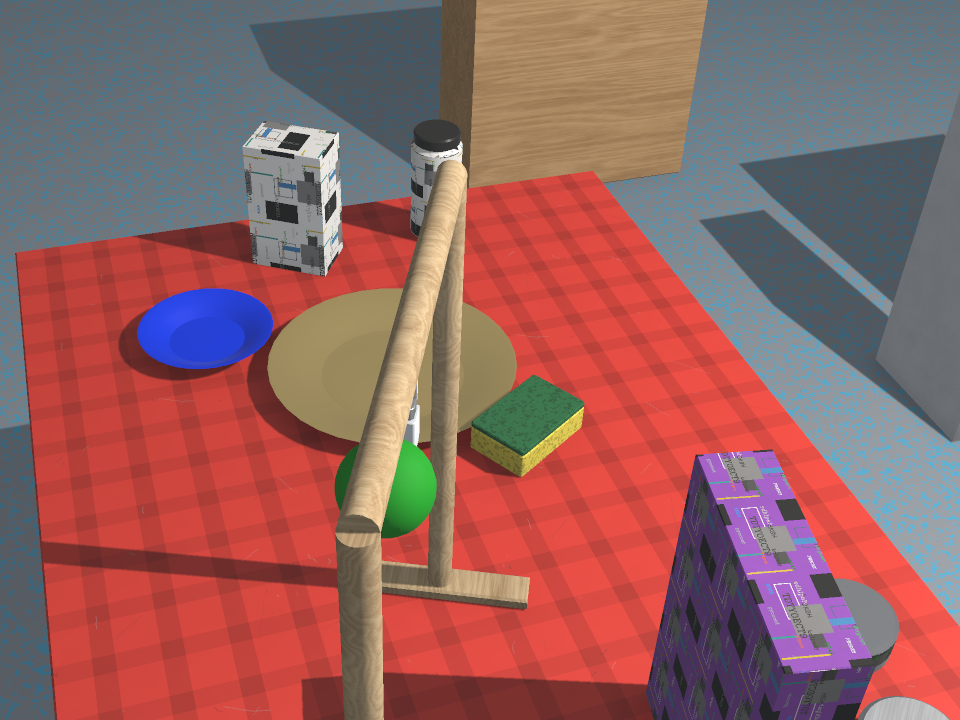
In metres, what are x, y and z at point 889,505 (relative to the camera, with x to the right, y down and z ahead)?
(0.764, 0.272, 2.262)

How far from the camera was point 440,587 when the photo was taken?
107.3cm

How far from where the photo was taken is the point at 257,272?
4.788 ft

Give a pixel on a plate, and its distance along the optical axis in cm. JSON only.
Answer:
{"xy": [205, 328], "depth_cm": 136.3}

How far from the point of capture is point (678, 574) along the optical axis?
896mm

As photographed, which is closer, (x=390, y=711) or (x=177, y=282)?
(x=390, y=711)

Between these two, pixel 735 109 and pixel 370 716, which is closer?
pixel 370 716

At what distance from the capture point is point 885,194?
3156 millimetres

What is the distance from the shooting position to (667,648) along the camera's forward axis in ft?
3.072

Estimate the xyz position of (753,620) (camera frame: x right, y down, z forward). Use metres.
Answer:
(0.168, 0.160, 0.743)

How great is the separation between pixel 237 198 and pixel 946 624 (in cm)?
227.3

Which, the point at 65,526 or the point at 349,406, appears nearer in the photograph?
the point at 65,526

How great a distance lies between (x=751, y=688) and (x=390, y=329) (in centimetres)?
71.9

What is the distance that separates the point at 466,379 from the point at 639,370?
0.637 ft

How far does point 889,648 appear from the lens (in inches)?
40.11

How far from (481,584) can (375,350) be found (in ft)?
1.179

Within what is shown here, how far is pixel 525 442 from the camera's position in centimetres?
119.2

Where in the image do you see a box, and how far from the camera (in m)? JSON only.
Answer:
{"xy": [294, 197], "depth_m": 1.398}

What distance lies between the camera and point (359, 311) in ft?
4.541
